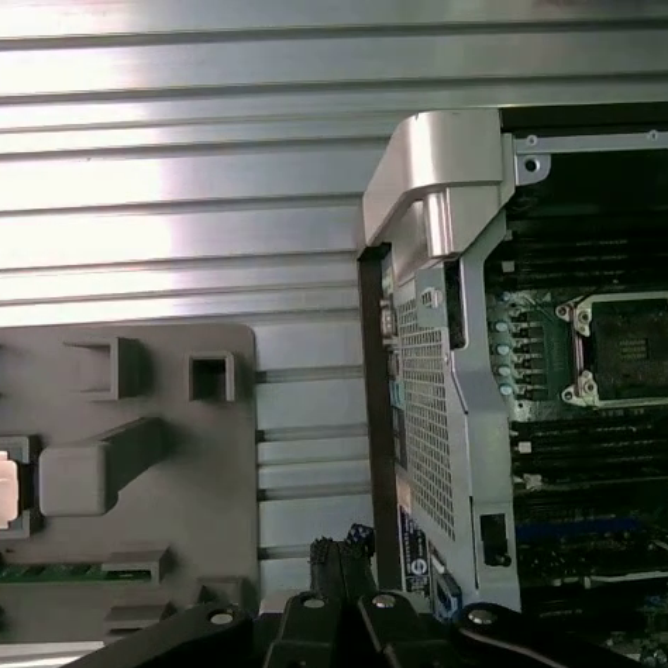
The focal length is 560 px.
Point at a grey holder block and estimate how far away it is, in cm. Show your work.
Pixel: (85, 472)
Edges: (91, 438), (113, 507)
Apparent span = sqrt((113 - 91)^2 + (507 - 438)^2) = 72 px
Real span ≈ 3.1 cm
Distance from the camera = focal length * real span / apparent span = 560 * 3.1 / 72 = 24.1 cm
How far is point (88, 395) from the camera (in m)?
0.334
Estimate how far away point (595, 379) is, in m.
0.365
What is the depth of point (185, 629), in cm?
10.4
